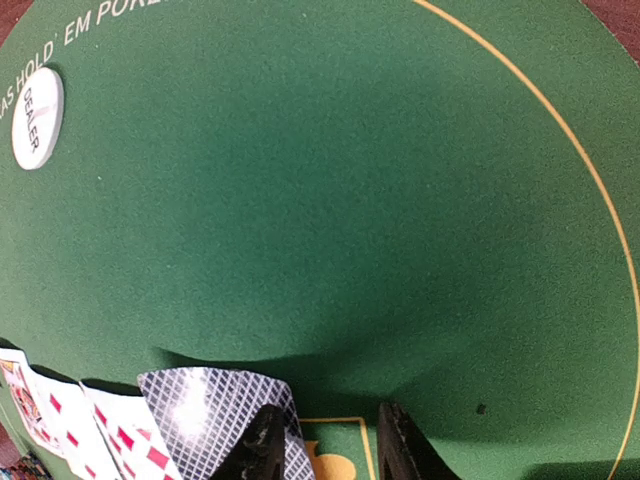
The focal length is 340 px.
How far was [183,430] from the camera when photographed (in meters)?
0.100

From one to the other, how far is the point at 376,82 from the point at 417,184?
1.10 inches

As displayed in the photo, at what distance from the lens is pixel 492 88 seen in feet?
0.238

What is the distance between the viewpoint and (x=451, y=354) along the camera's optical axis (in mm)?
85

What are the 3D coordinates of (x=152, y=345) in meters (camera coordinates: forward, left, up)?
(0.109, 0.063, -0.039)

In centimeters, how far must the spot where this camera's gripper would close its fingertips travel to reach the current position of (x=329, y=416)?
0.4

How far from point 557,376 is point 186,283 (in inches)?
4.61

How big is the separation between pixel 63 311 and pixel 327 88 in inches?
5.73

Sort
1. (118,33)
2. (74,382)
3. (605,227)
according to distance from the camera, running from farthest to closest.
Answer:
1. (74,382)
2. (118,33)
3. (605,227)

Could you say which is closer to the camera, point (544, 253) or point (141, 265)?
point (544, 253)

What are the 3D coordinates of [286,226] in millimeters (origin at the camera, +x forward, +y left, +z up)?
(90, 10, 3)

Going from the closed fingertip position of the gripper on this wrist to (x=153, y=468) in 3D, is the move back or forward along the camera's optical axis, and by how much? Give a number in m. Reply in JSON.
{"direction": "forward", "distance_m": 0.025}

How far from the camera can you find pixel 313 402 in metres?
0.096

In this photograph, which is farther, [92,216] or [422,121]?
[92,216]

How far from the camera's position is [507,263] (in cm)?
7.8

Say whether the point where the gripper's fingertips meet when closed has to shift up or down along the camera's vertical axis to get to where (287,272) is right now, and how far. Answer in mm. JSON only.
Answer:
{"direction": "up", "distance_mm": 45}

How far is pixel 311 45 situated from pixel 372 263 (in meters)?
0.060

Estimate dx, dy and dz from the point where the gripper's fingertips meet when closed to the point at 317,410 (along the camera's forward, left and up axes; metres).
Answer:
(0.004, 0.004, 0.001)

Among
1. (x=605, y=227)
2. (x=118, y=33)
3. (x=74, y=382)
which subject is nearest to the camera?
(x=605, y=227)

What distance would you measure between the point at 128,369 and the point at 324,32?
0.139 m

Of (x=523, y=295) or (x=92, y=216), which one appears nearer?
(x=523, y=295)

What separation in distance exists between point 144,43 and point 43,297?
0.414 feet

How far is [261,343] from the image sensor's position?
0.097m

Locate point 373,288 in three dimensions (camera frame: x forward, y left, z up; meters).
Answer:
(0.087, -0.013, -0.013)

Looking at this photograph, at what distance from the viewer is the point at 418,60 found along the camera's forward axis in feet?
0.249

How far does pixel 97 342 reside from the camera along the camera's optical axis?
0.117 meters

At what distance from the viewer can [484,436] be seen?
0.280 ft
